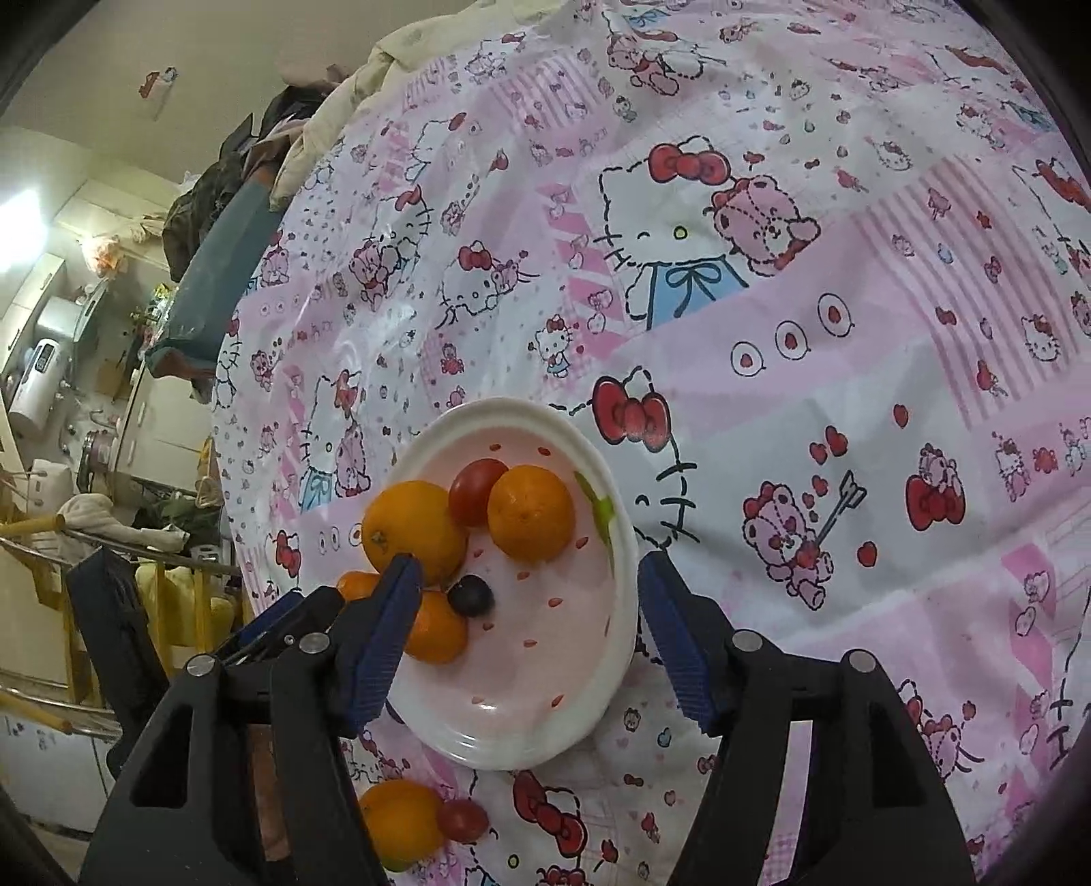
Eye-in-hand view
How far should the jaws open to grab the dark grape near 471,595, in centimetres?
2.5 centimetres.

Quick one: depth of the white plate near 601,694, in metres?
0.147 metres.

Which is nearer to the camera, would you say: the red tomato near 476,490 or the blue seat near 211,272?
The red tomato.

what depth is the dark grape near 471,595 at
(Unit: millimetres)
214 millimetres.

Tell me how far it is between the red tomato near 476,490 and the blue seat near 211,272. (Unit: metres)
0.576 metres.

